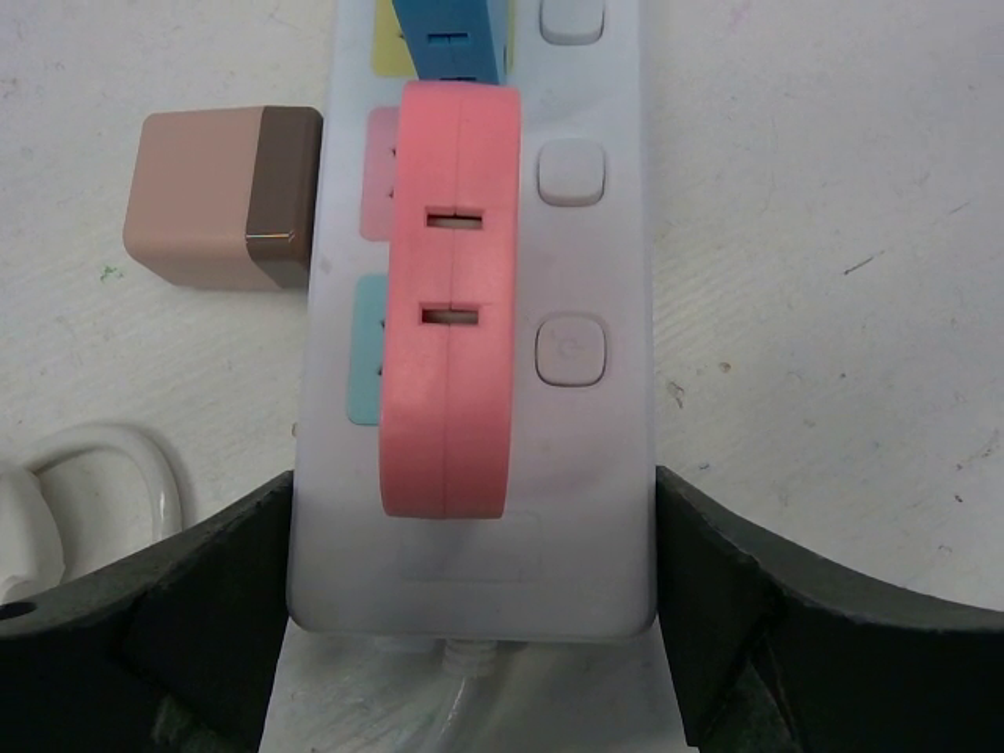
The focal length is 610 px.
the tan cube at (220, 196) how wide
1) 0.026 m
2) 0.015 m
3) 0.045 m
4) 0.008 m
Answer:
3
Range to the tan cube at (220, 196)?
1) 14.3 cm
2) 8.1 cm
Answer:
1
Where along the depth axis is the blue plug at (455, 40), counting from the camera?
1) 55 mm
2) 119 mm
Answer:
2
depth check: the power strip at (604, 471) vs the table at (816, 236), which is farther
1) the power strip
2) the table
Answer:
2
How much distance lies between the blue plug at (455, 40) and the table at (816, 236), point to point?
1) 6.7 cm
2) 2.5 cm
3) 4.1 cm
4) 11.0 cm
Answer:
4
